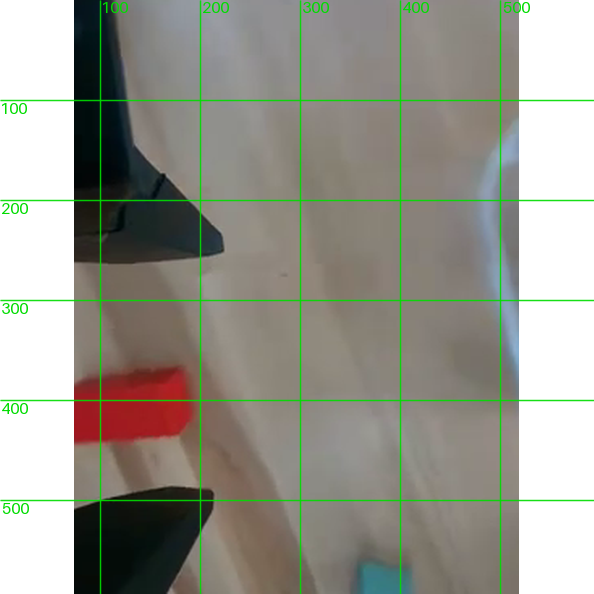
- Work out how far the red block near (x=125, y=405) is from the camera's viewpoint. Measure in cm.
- 25.8 cm
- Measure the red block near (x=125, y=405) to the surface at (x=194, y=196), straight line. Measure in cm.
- 11.0 cm
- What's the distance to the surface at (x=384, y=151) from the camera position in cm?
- 25.2 cm
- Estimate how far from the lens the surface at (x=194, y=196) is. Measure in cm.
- 26.6 cm
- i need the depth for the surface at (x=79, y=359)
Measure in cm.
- 28.8 cm
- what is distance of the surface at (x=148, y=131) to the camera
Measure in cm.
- 26.5 cm
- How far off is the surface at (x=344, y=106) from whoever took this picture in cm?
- 25.1 cm
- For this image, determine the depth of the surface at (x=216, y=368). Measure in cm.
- 27.8 cm
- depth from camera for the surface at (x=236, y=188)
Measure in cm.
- 26.3 cm
